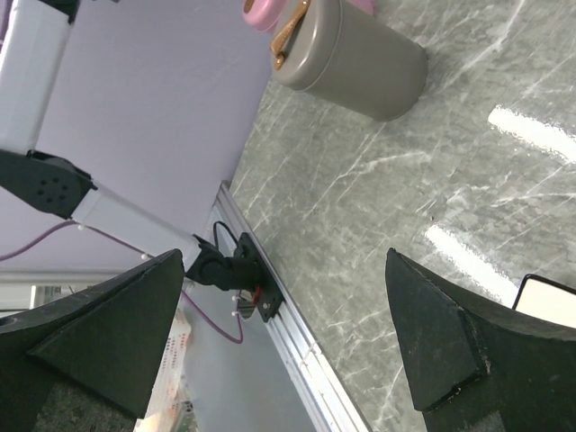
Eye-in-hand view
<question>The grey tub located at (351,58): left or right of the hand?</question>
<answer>right</answer>
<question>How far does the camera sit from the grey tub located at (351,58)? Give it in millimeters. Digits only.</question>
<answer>362</answer>
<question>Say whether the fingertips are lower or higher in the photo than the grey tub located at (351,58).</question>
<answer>lower</answer>
